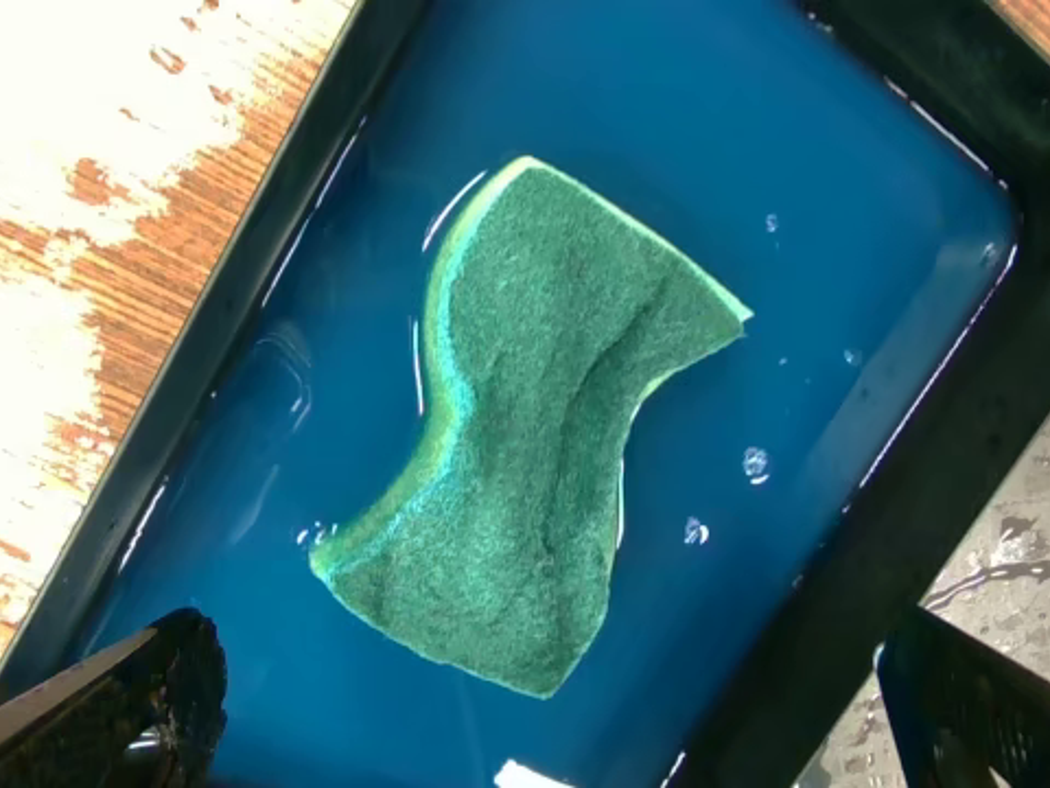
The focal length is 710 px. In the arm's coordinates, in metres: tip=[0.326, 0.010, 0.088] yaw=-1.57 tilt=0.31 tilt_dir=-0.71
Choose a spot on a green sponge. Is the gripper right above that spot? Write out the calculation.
Green sponge: at (541, 438)
Spot straight below the gripper: (482, 474)
Offset right in the image ~ 0.014 m
Offset up in the image ~ 0.008 m
Image right, in the arm's axes = (cos(yaw), sin(yaw)) = (cos(-1.57), sin(-1.57)) = (0.001, -1.000)
Image up, in the arm's axes = (-sin(yaw), cos(yaw)) = (1.000, 0.001)
Move = offset right * image right + offset up * image up = 0.014 * (0.001, -1.000) + 0.008 * (1.000, 0.001) = (0.008, -0.014) m
Target = tip + move = (0.326, 0.010) + (0.008, -0.014) = (0.334, -0.004) m
Length of the move = sqrt(0.008**2 + (-0.014)**2) = 0.016 m
Lined up (within 0.02 m)? 0.016 < 0.02, so yes
